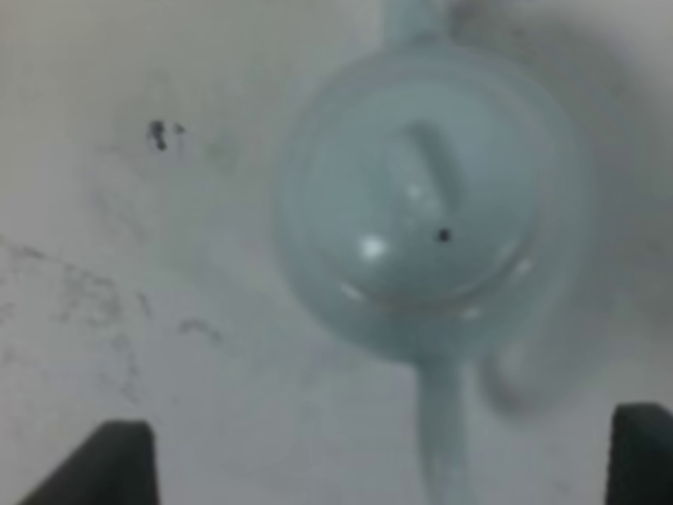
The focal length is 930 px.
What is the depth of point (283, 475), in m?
0.258
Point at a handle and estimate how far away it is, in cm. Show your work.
Location: (441, 384)
Opposite edges: (419, 441), (464, 437)
Size in the image = √((464 − 419)² + (441 − 437)²) = 45 px
True size ≈ 1.2 cm
Depth = focal length × true size ÷ size in the image = 930 × 1.2 ÷ 45 = 24.8 cm
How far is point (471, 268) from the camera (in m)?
0.188
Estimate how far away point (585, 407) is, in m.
0.247
